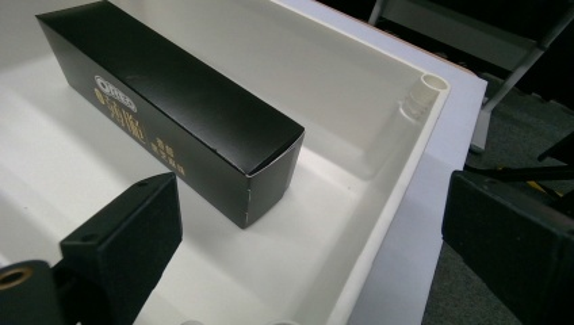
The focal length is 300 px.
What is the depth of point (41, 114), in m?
0.207
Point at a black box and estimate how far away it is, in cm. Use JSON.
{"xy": [176, 114], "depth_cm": 15.3}
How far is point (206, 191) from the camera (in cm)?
17.7
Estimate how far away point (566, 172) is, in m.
1.127
